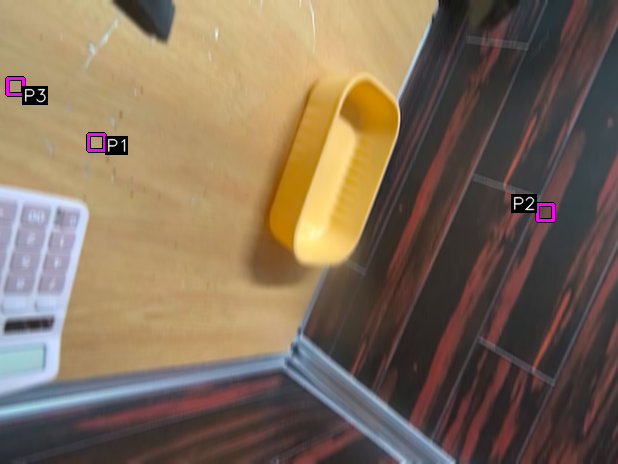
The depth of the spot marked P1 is 32.3 centimetres.
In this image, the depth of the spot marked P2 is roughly 54.5 centimetres.
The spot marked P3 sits 27.1 centimetres from the camera.
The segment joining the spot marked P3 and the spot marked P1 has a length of 6.4 centimetres.
